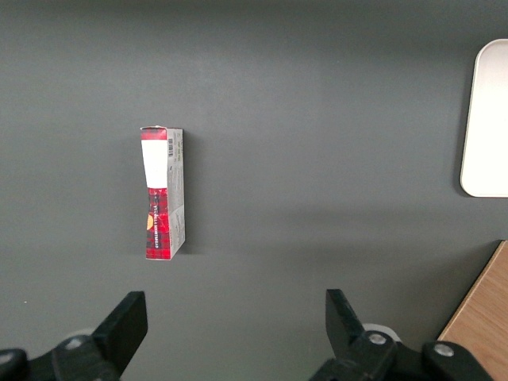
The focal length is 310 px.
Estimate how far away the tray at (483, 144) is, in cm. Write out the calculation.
Physical size ≈ 25.3 cm
Edges: (483, 47), (483, 197)
Size in pixels = 197 - 47 = 150 px
Distance = focal length × physical size / size in pixels = 310 × 25.3 / 150 = 52.3 cm
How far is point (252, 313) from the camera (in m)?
0.597
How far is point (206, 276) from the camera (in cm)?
58.3
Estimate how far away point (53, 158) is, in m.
0.540
